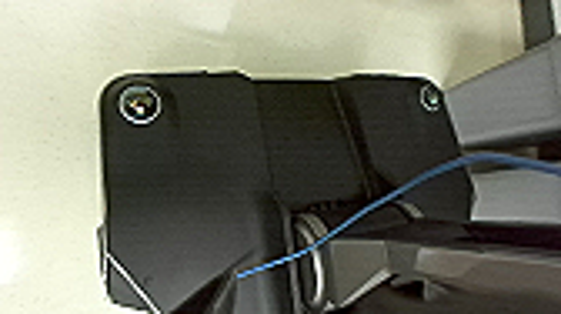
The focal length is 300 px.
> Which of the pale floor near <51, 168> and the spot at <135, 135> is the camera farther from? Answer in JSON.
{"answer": "pale floor near <51, 168>"}
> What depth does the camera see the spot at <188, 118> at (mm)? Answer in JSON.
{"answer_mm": 446}
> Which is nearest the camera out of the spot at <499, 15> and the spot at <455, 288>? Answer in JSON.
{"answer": "spot at <455, 288>"}
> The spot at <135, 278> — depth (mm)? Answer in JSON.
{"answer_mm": 378}
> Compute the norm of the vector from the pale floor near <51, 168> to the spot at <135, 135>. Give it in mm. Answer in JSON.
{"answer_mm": 342}
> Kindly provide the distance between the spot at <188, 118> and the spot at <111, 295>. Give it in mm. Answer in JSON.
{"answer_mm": 256}
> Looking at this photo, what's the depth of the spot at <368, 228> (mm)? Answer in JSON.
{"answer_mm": 371}
